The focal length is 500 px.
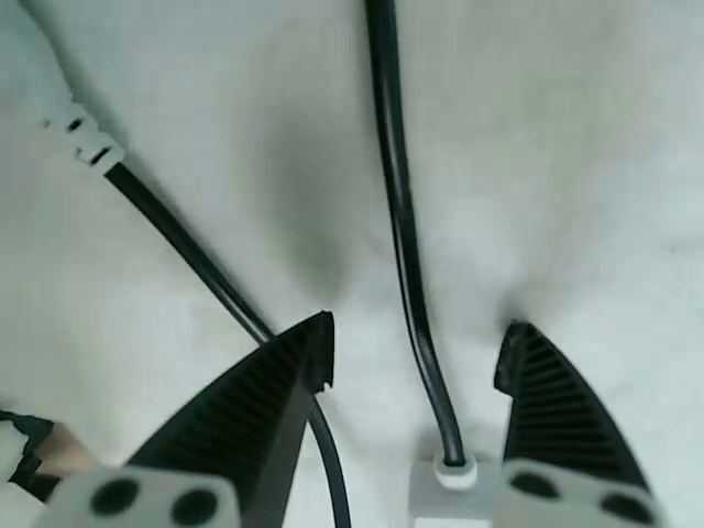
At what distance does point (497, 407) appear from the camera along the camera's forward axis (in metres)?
0.140

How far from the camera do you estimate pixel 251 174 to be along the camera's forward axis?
0.372ft

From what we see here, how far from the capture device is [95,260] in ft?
0.430

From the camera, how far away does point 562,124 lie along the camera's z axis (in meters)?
0.100

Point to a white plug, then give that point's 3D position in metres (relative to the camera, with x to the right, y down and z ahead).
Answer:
[447,483], at (0.030, 0.067, 0.149)

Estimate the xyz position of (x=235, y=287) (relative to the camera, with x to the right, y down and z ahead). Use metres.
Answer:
(-0.029, 0.008, 0.130)

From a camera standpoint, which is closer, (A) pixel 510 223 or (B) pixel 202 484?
(B) pixel 202 484

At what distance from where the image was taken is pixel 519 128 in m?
0.102

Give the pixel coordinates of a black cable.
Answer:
[399, 220]

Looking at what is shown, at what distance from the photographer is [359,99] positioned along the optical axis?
0.102 metres

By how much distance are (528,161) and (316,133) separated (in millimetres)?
45

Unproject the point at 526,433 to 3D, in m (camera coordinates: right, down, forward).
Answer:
(0.031, 0.031, 0.087)

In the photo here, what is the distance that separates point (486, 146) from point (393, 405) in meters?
0.079

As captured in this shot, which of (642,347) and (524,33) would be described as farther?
(642,347)

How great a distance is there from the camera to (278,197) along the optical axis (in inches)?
4.54

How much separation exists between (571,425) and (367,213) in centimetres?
5.9

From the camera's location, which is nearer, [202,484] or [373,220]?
[202,484]

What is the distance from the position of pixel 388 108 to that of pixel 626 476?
2.98 inches

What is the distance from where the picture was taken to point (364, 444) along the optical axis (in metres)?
0.156
